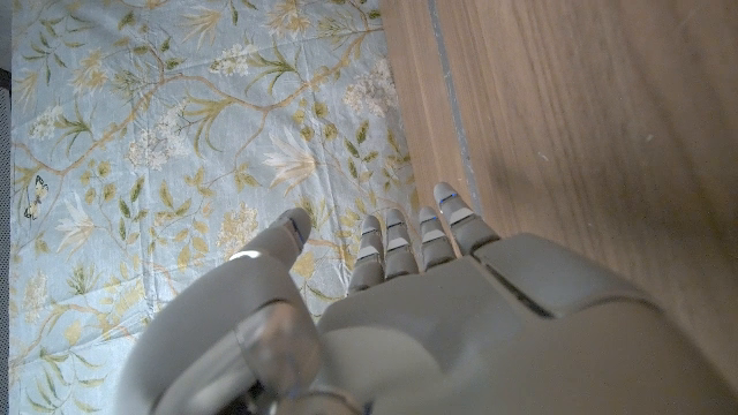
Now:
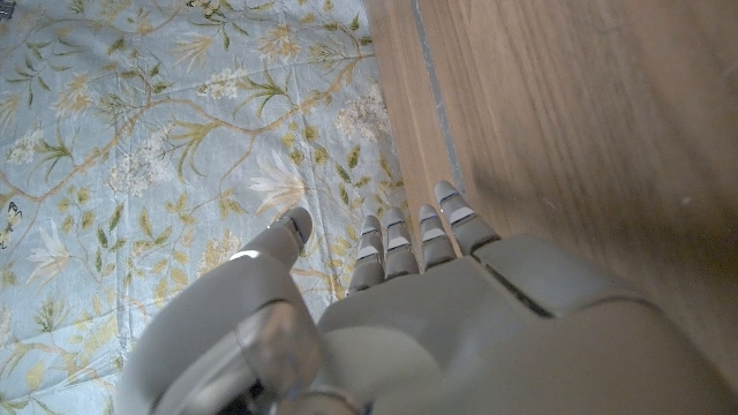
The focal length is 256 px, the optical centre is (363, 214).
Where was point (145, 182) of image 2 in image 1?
[164, 157]
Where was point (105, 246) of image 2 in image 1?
[128, 216]
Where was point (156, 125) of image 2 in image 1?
[171, 101]
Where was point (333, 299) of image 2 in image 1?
[343, 269]
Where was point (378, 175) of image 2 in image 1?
[386, 150]
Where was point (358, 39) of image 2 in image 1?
[366, 13]
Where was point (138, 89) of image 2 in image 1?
[151, 65]
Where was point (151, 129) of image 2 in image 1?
[167, 106]
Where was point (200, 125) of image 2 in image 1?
[213, 101]
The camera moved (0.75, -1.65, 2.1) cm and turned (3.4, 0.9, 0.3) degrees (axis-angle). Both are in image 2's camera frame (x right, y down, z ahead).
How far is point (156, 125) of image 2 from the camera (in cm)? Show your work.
Same point in image 1: (171, 101)
Lens distortion: small, but non-square pixels can throw off triangulation
Depth by eye ≈ 50.1 cm
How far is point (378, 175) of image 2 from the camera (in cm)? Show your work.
Same point in image 1: (386, 150)
Lens distortion: small
With the camera's turn undone = (386, 150) rotated by (-3.4, -0.9, -0.3) degrees = (381, 166)
Disparity in y = 166 − 175 = -9 px, too small to triangulate
Depth by eye ≈ 49.2 cm
